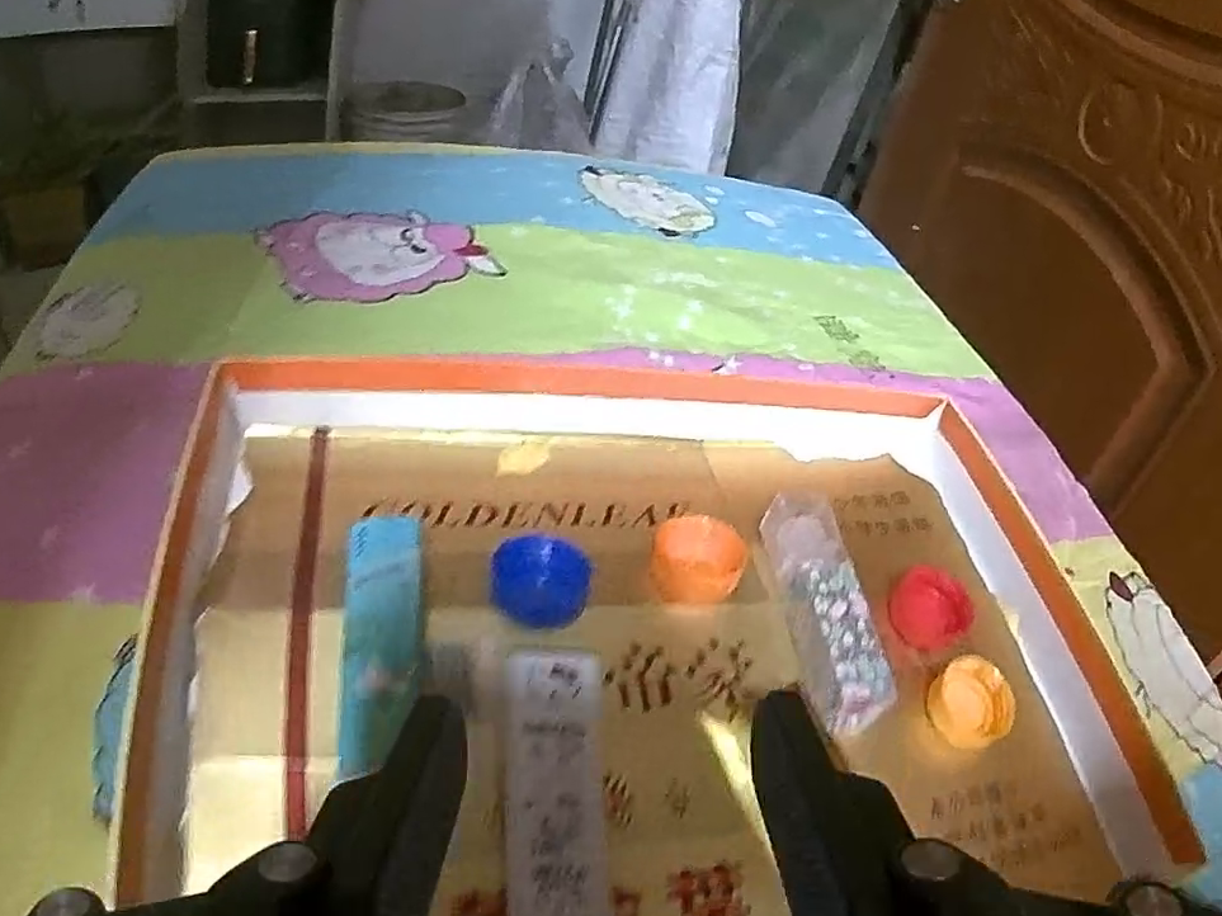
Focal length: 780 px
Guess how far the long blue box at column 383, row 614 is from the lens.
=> 20.3 cm
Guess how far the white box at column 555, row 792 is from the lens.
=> 18.1 cm
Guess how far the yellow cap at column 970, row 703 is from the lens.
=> 22.8 cm
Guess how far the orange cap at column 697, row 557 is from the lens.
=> 24.5 cm
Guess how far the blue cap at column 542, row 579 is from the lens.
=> 22.4 cm
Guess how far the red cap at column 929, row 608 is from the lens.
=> 25.3 cm
